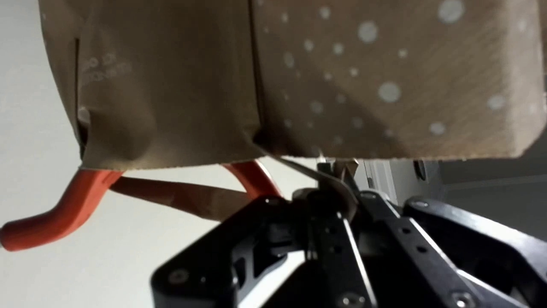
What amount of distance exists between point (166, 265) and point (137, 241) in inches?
19.64

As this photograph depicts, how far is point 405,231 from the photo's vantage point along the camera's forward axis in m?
0.098

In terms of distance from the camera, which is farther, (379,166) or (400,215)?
(379,166)

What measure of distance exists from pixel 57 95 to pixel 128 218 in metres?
0.218

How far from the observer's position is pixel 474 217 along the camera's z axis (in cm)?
11.4

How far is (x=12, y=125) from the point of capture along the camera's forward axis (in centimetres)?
41.4

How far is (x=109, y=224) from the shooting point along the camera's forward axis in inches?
19.64

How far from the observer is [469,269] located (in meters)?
0.107

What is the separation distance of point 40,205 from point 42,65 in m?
0.202

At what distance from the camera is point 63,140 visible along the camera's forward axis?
0.462 metres

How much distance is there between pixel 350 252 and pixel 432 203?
0.052 metres

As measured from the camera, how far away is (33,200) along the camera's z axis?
0.419 m

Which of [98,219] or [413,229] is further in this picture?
[98,219]

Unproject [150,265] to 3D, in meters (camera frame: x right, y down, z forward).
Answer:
(-0.215, 0.190, 0.539)

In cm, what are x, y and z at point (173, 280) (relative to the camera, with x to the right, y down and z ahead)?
(-2.7, 3.4, 8.4)

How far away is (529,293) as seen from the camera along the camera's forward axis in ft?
0.294

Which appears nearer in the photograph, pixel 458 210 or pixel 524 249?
pixel 524 249

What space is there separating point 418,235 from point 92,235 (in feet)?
1.656

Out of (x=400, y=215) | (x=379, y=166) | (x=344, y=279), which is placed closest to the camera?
(x=344, y=279)

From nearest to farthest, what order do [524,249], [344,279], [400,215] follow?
[344,279]
[524,249]
[400,215]

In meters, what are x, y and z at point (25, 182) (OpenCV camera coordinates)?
(-0.331, 0.037, 0.416)

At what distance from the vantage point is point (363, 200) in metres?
0.128

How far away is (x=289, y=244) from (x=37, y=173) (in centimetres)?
44.9
